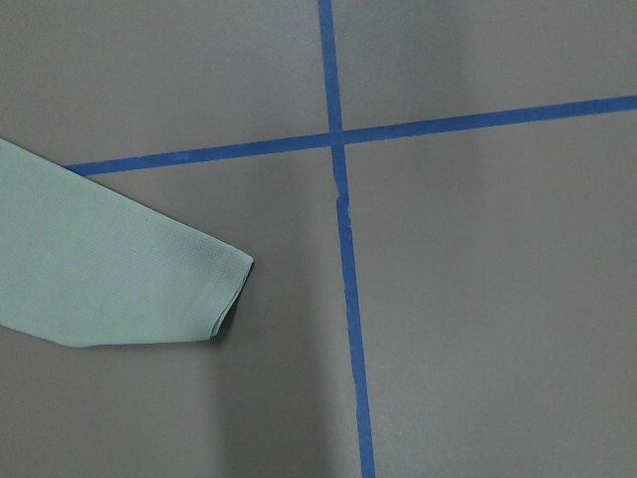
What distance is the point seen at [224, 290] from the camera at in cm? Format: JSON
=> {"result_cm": 35.9}
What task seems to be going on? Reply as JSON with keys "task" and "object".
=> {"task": "possibly handling or folding cloth", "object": "pale green fabric"}
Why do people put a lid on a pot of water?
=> To make it boil faster
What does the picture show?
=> A pale green piece of fabric lies on a grey surface marked with crossing blue lines.
